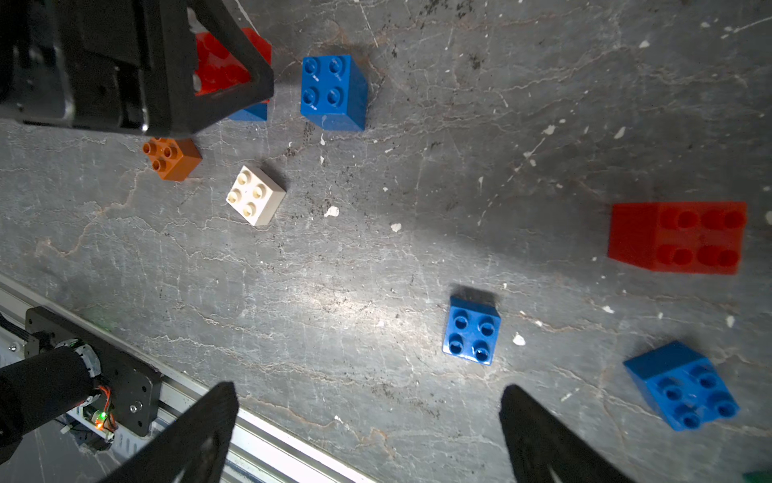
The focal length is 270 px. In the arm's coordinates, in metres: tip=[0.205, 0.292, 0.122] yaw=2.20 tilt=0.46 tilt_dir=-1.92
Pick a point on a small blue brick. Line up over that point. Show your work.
Small blue brick: pixel (684, 391)
Where the gripper would land: (414, 301)
Offset right in the image: about 0.151 m
Offset up in the image: about -0.028 m
Image right, in the arm's axes = (cos(yaw), sin(yaw)) = (cos(2.20), sin(2.20)) = (-0.589, 0.808)
Image up, in the arm's axes = (-sin(yaw), cos(yaw)) = (-0.808, -0.589)
Move = offset right * image right + offset up * image up = 0.151 * (-0.589, 0.808) + (-0.028) * (-0.808, -0.589) = (-0.066, 0.139) m
Goal = tip + move = (0.205, 0.292) + (-0.066, 0.139) = (0.139, 0.431) m
Length of the move = sqrt((-0.066)^2 + 0.139^2) = 0.154 m
Lined up to begin with (within 0.02 m)? 0.154 >= 0.02, so no
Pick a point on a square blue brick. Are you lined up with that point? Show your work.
Square blue brick: pixel (473, 319)
Where the gripper would land: (414, 301)
Offset right in the image: about 0.040 m
Offset up in the image: about -0.002 m
Image right, in the arm's axes = (cos(yaw), sin(yaw)) = (cos(2.20), sin(2.20)) = (-0.589, 0.808)
Image up, in the arm's axes = (-sin(yaw), cos(yaw)) = (-0.808, -0.589)
Move = offset right * image right + offset up * image up = 0.040 * (-0.589, 0.808) + (-0.002) * (-0.808, -0.589) = (-0.022, 0.033) m
Goal = tip + move = (0.205, 0.292) + (-0.022, 0.033) = (0.183, 0.325) m
Length of the move = sqrt((-0.022)^2 + 0.033^2) = 0.040 m
Lined up (within 0.02 m)? 0.040 >= 0.02, so no
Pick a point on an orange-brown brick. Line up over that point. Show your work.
Orange-brown brick: pixel (175, 158)
Where the gripper would land: (414, 301)
Offset right in the image: about -0.195 m
Offset up in the image: about 0.102 m
Image right, in the arm's axes = (cos(yaw), sin(yaw)) = (cos(2.20), sin(2.20)) = (-0.589, 0.808)
Image up, in the arm's axes = (-sin(yaw), cos(yaw)) = (-0.808, -0.589)
Move = offset right * image right + offset up * image up = -0.195 * (-0.589, 0.808) + 0.102 * (-0.808, -0.589) = (0.032, -0.218) m
Goal = tip + move = (0.205, 0.292) + (0.032, -0.218) = (0.237, 0.074) m
Length of the move = sqrt(0.032^2 + (-0.218)^2) = 0.220 m
Lined up to begin with (within 0.02 m)? 0.220 >= 0.02, so no
